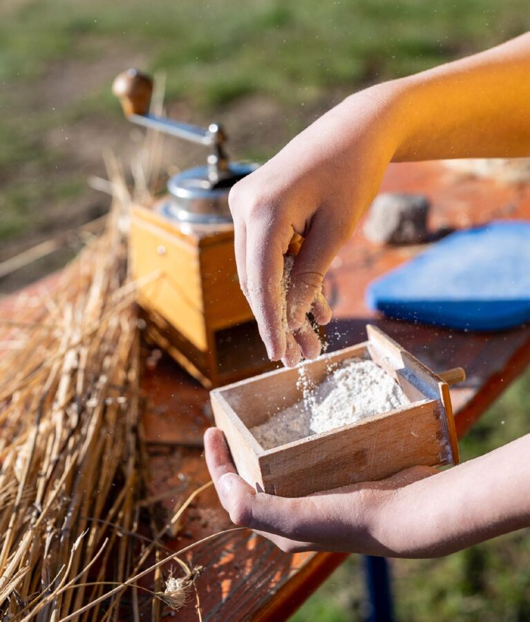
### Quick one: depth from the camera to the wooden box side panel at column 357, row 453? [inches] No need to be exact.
~21 in

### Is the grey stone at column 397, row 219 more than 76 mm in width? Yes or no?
no

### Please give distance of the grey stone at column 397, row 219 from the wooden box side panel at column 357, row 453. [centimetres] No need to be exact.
~40 cm

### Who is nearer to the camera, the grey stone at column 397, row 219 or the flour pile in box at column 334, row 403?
the flour pile in box

